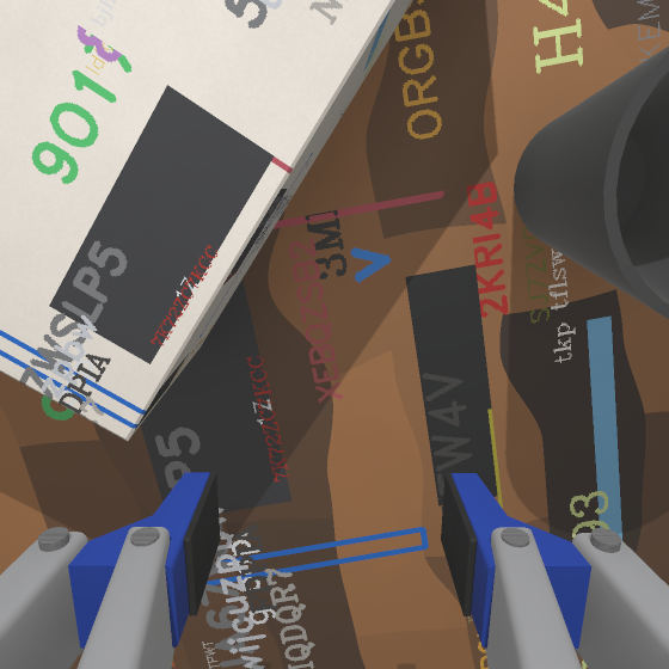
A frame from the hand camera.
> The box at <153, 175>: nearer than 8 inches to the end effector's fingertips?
yep
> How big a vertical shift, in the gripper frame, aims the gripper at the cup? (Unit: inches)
up 2.6
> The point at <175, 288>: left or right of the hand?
left
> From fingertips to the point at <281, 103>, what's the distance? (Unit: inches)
3.5
